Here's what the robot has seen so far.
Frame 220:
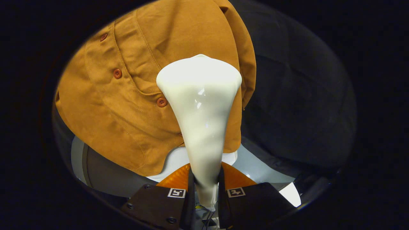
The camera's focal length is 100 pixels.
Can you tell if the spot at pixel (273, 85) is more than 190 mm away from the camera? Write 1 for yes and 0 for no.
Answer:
1
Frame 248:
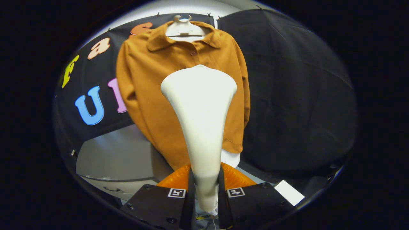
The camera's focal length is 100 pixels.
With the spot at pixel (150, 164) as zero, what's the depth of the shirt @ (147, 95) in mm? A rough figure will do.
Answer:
33 mm
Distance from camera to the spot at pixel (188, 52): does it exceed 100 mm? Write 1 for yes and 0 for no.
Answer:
1
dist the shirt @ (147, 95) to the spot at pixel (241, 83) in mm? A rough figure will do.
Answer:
321 mm
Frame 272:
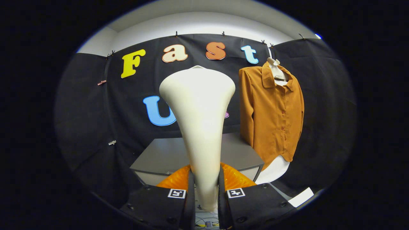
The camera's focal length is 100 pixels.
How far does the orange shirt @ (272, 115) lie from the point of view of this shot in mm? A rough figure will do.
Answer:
431 mm
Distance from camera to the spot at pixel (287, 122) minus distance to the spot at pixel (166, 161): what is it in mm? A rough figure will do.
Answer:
70 mm
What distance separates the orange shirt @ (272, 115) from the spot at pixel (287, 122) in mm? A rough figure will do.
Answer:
129 mm
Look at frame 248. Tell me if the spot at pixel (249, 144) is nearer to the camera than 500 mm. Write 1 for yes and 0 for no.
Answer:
0
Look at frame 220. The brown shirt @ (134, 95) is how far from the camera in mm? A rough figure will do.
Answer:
116 mm
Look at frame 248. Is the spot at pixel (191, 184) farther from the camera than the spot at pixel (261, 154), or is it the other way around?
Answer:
the spot at pixel (261, 154)
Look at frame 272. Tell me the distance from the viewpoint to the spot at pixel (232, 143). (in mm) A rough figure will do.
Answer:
483 mm
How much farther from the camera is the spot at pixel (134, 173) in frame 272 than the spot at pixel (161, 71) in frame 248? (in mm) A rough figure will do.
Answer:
72 mm
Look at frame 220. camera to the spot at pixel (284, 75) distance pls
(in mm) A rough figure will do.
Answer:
344 mm
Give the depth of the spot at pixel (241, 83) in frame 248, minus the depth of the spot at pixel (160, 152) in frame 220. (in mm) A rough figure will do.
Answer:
163 mm
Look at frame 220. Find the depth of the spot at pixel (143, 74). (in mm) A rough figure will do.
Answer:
105 mm
